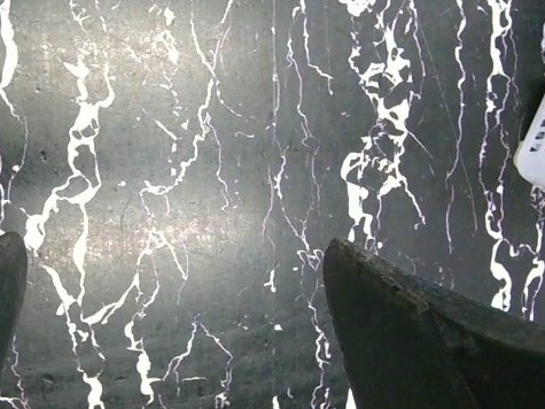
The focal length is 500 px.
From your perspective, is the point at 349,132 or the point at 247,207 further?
the point at 349,132

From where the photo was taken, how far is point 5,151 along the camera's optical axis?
24.8 centimetres

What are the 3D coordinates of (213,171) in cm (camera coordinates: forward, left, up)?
(31.2, 3.8, 2.1)

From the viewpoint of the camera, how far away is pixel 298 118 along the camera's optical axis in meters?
0.335

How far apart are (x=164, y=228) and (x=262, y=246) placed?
7.0 centimetres

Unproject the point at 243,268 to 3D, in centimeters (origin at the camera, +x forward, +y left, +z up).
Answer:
(33.4, 2.0, -4.2)

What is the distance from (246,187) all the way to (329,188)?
6.4 centimetres

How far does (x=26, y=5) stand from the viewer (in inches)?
9.50

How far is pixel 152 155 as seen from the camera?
0.290 metres

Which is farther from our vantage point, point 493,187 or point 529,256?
point 529,256

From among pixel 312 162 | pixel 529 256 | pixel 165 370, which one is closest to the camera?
pixel 165 370

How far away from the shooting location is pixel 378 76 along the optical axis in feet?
1.184

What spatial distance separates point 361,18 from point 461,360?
30.4 centimetres

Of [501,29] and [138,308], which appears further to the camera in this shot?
[501,29]

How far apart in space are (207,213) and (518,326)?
23.9cm

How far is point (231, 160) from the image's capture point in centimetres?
31.6

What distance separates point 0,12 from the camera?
235mm

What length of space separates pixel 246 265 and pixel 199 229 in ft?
0.144

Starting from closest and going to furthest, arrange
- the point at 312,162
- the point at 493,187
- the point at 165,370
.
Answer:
1. the point at 165,370
2. the point at 312,162
3. the point at 493,187

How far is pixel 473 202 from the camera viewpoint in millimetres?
427

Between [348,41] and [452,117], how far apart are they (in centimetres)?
11.0

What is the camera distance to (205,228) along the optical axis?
12.43 inches

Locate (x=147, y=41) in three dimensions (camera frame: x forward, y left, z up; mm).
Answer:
(277, 72, 94)
